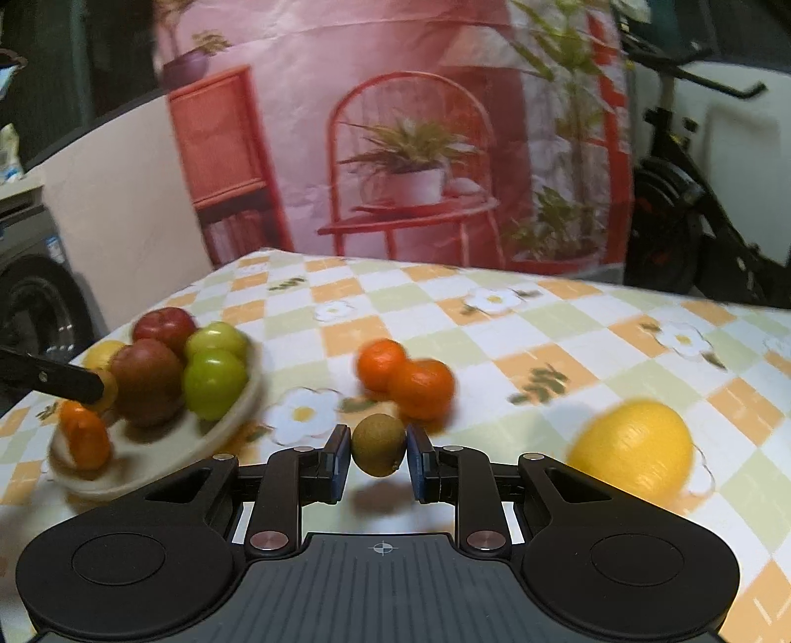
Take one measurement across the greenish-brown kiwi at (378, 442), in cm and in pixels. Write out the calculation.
True size ≈ 2.5 cm
Edges: (378, 413), (378, 477)
Size in the image = 477 − 413 = 64 px
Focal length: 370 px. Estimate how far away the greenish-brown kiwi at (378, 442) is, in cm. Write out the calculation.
Depth = focal length × true size / size in the image = 370 × 2.5 / 64 = 14.5 cm
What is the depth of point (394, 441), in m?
0.138
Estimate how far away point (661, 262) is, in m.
0.928
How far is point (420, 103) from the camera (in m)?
0.717
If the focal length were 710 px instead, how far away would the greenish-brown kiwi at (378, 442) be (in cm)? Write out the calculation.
Depth = focal length × true size / size in the image = 710 × 2.5 / 64 = 27.7 cm
